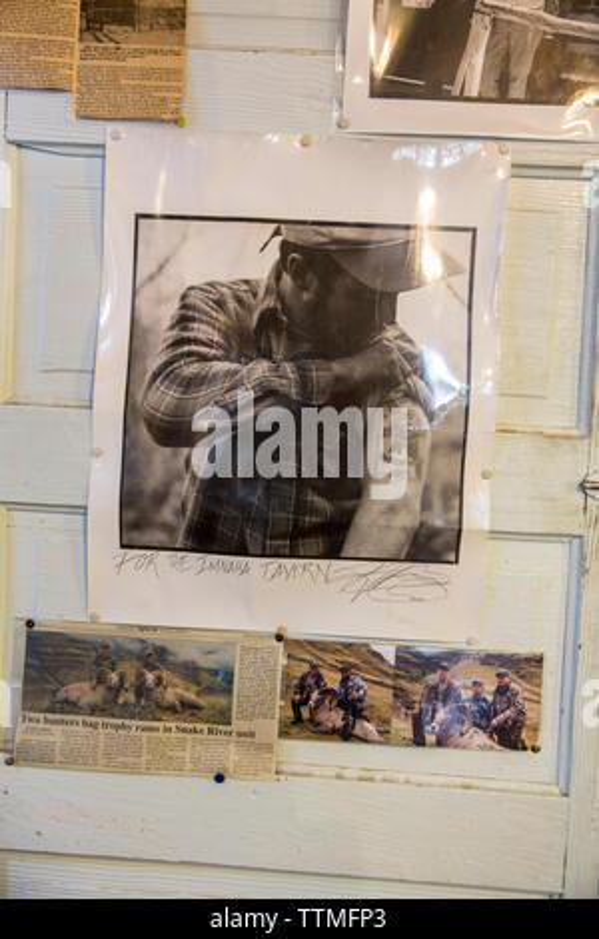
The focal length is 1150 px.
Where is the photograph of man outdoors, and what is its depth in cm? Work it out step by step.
Location: (296, 388)
Endpoints: (128, 416), (468, 364)
Span in pixels = √((468 - 128)² + (416 - 364)²) = 344 px
Physical span ≈ 35.3 cm
Distance = focal length × physical span / span in pixels = 1150 × 35.3 / 344 = 118.0 cm
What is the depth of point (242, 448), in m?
1.192
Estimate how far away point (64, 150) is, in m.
1.196
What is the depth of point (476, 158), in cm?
116.9
